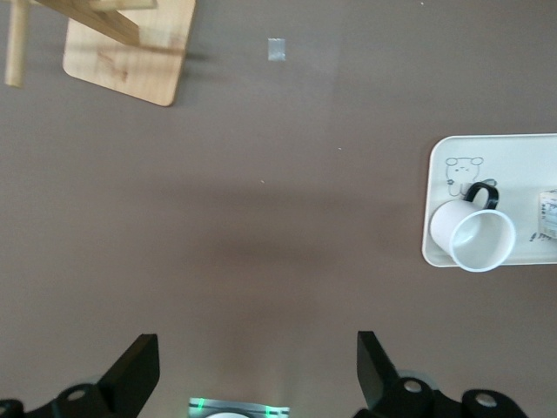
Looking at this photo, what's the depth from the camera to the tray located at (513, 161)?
The depth is 0.534 m.
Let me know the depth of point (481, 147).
Depth: 0.527 m.
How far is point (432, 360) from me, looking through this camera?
Roughly 0.629 m.
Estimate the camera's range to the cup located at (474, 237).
0.568 m from the camera.
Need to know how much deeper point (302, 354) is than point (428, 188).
Approximately 0.082 m.
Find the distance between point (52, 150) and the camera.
Its depth is about 0.521 m.
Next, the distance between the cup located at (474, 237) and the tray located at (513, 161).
Just about 0.135 m.
